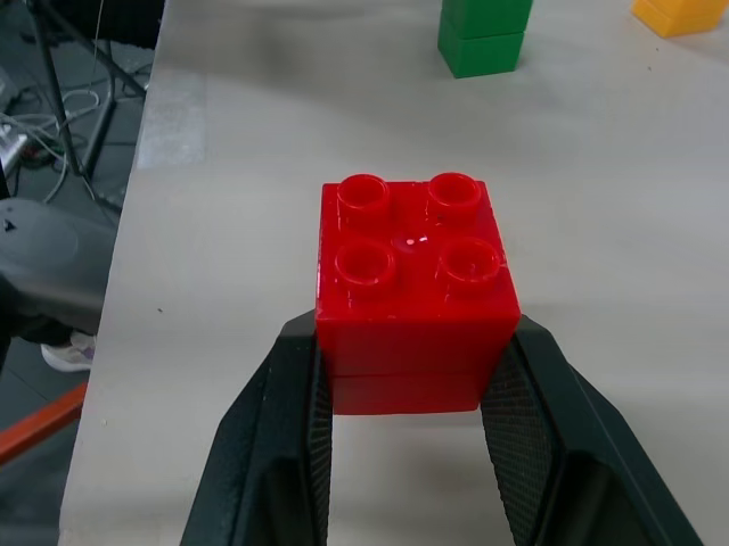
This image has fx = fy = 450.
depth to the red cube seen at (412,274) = 7.3 centimeters
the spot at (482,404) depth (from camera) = 8.6 centimeters
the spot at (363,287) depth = 6.8 centimeters
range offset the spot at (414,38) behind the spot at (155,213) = 6.5 centimeters
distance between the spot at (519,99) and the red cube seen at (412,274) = 16.8 centimeters
